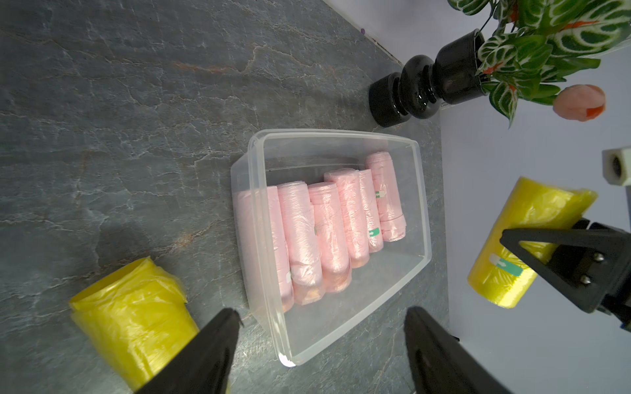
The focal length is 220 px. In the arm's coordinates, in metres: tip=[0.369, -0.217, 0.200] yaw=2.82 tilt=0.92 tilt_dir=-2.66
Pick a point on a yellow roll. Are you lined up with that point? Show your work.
Yellow roll: pixel (130, 312)
Where the gripper would land if lowered vertically: (199, 265)
Gap right in the picture ≈ -0.056 m
Gap up in the picture ≈ -0.020 m
Picture right, in the arm's axes = (cos(yaw), sin(yaw)) = (cos(2.82), sin(2.82)) = (-0.949, 0.316)
Picture up, in the arm's axes = (-sin(yaw), cos(yaw)) = (-0.316, -0.949)
Move = gap right · picture right + gap up · picture up = -0.056 · (-0.949, 0.316) + (-0.020) · (-0.316, -0.949) = (0.059, 0.001) m
New position = tip + move = (0.369, -0.217) + (0.059, 0.001) = (0.428, -0.216) m
Length of the move = √(0.059² + 0.001²) = 0.059 m
Lined up (within 0.02 m)? 0.059 ≥ 0.02, so no
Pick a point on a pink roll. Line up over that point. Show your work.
Pink roll: pixel (323, 192)
Where the gripper would land if lowered vertically: (199, 265)
Gap right in the picture ≈ 0.123 m
Gap up in the picture ≈ 0.077 m
Picture right, in the arm's axes = (cos(yaw), sin(yaw)) = (cos(2.82), sin(2.82)) = (-0.949, 0.316)
Picture up, in the arm's axes = (-sin(yaw), cos(yaw)) = (-0.316, -0.949)
Move = gap right · picture right + gap up · picture up = 0.123 · (-0.949, 0.316) + 0.077 · (-0.316, -0.949) = (-0.141, -0.034) m
New position = tip + move = (0.369, -0.217) + (-0.141, -0.034) = (0.228, -0.251) m
Length of the move = √((-0.141)² + (-0.034)²) = 0.145 m
Lined up to begin with (within 0.02 m)? 0.145 ≥ 0.02, so no
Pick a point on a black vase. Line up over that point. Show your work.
Black vase: pixel (408, 93)
Where the gripper would land if lowered vertically: (199, 265)
Gap right in the picture ≈ 0.291 m
Gap up in the picture ≈ 0.251 m
Picture right, in the arm's axes = (cos(yaw), sin(yaw)) = (cos(2.82), sin(2.82)) = (-0.949, 0.316)
Picture up, in the arm's axes = (-sin(yaw), cos(yaw)) = (-0.316, -0.949)
Move = gap right · picture right + gap up · picture up = 0.291 · (-0.949, 0.316) + 0.251 · (-0.316, -0.949) = (-0.355, -0.146) m
New position = tip + move = (0.369, -0.217) + (-0.355, -0.146) = (0.014, -0.363) m
Length of the move = √((-0.355)² + (-0.146)²) = 0.384 m
Lined up to begin with (within 0.02 m)? 0.384 ≥ 0.02, so no
